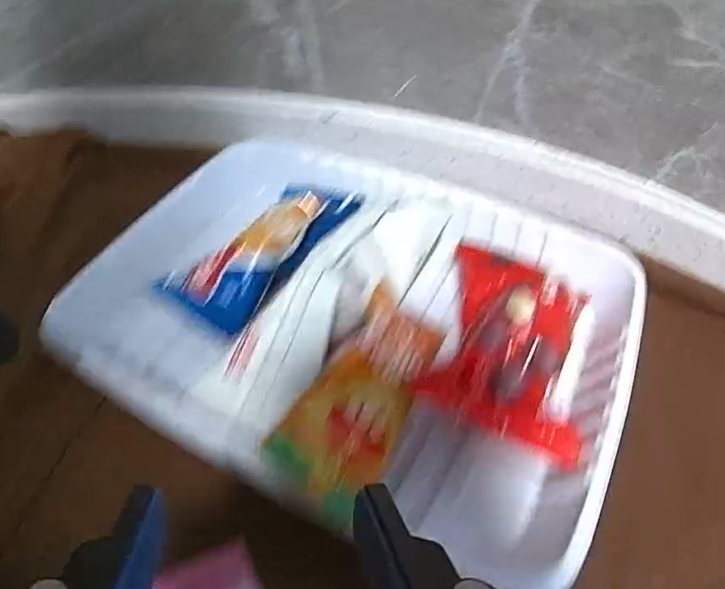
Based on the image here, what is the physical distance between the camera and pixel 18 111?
1.342 ft

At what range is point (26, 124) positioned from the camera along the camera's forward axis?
0.416 m

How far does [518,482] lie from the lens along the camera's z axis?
19.9 centimetres

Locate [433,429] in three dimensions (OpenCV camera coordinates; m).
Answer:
(0.032, 0.058, 0.217)

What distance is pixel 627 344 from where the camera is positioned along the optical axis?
217mm

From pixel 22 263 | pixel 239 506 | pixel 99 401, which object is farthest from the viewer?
pixel 22 263

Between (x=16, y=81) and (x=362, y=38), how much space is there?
0.359 metres

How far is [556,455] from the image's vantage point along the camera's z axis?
0.625 ft

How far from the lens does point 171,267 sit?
0.926 ft

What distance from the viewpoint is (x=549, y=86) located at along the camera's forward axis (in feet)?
0.830

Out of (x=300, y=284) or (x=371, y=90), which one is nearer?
(x=300, y=284)

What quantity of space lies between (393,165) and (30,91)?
0.368 m

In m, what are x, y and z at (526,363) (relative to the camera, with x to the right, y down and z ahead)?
(0.066, 0.025, 0.195)

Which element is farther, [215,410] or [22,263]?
[22,263]

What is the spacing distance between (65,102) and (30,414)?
31.0 centimetres

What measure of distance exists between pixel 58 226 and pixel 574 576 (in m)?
0.375

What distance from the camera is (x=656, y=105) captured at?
0.230 meters

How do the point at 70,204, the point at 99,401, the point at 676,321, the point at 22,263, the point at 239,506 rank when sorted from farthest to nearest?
the point at 70,204
the point at 22,263
the point at 676,321
the point at 99,401
the point at 239,506

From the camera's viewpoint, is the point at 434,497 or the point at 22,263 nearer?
the point at 434,497

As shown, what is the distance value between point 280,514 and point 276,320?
0.085m

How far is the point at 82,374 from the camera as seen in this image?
9.26 inches

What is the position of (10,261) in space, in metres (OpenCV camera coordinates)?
(-0.245, -0.031, 0.298)

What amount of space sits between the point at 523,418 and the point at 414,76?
0.657ft
